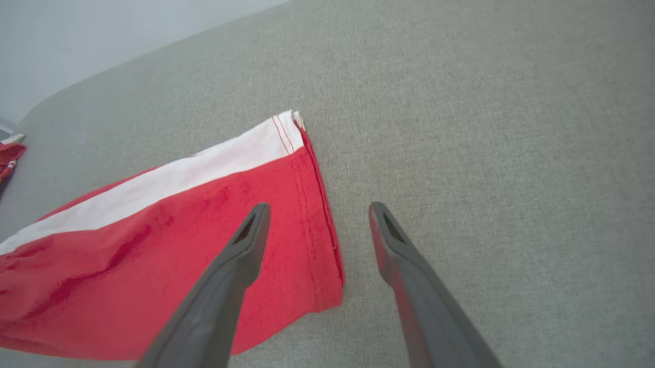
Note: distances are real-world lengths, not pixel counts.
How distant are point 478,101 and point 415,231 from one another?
11.3 cm

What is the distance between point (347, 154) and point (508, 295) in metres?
0.14

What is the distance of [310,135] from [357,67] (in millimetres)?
82

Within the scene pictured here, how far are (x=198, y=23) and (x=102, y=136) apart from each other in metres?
0.34

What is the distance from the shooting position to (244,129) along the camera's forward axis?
0.23 m

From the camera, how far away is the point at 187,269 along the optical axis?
19.1 cm

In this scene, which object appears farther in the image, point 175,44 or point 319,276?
point 175,44

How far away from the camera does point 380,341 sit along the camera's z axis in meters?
0.16

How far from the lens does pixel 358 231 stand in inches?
7.01

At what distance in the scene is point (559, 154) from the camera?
0.16 meters

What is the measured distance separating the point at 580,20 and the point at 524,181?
170 millimetres

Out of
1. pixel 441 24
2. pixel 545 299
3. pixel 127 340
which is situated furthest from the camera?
pixel 441 24

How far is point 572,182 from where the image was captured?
0.16 m

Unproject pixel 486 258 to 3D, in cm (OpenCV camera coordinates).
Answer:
(10.1, 4.8, 15.5)

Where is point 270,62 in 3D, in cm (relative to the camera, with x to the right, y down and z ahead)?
(-5.9, -13.0, 26.9)

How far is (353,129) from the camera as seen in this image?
0.21 meters

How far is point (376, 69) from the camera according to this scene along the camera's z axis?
0.23 metres

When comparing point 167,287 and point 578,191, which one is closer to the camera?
point 578,191

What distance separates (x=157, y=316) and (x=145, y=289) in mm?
25

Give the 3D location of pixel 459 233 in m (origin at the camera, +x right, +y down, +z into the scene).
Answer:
(0.087, 0.034, 0.163)

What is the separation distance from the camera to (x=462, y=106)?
19.2 cm

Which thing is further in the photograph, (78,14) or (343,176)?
(78,14)

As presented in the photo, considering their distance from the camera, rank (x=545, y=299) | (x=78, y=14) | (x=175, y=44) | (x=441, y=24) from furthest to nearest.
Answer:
(x=78, y=14)
(x=175, y=44)
(x=441, y=24)
(x=545, y=299)
